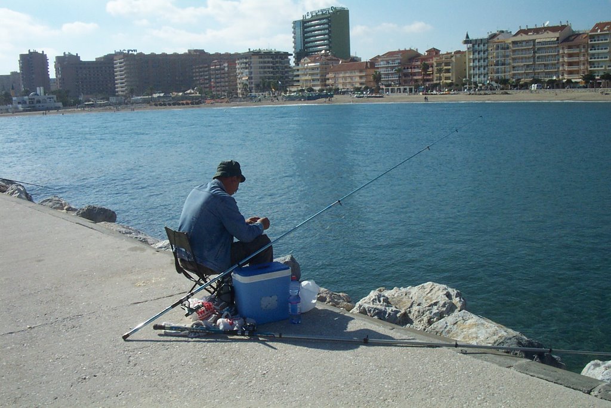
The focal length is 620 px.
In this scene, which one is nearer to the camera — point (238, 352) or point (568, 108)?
point (238, 352)

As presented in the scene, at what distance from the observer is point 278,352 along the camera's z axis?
4141mm

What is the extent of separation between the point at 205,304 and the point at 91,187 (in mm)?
20515

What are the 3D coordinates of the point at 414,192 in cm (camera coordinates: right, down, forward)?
(374, -41, 2123)

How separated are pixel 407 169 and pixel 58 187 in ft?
48.1

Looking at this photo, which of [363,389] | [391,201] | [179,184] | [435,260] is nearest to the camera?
[363,389]

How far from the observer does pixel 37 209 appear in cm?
993

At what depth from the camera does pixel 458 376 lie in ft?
12.3

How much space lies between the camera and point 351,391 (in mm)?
3590

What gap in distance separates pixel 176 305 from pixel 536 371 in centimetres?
252

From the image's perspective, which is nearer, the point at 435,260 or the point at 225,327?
the point at 225,327

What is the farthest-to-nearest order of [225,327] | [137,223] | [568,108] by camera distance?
[568,108]
[137,223]
[225,327]

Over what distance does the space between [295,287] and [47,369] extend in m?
1.84

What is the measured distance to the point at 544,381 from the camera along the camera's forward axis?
3.71 meters

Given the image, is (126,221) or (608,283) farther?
(126,221)

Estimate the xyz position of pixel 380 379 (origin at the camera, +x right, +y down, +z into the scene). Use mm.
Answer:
(449, 1051, 3723)

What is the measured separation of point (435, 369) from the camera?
3855mm

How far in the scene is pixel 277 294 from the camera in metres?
4.64

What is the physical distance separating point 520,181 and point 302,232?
42.8 feet

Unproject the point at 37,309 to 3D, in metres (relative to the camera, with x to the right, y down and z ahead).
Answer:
(-2.19, 0.87, 5.09)

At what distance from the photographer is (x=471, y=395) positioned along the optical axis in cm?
350

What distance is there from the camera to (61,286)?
18.6ft

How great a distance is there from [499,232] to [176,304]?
11.6m
